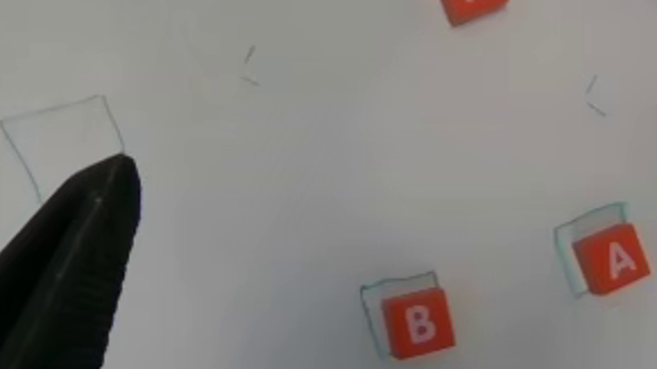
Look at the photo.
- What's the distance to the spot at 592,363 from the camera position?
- approx. 38.3 centimeters
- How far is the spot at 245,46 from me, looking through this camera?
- approx. 36.9 centimeters
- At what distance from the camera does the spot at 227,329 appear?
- approx. 35.5 centimeters
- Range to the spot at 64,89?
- approx. 35.3 centimeters
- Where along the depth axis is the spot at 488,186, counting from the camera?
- approx. 38.3 centimeters
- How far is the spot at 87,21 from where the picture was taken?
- approx. 35.8 centimeters
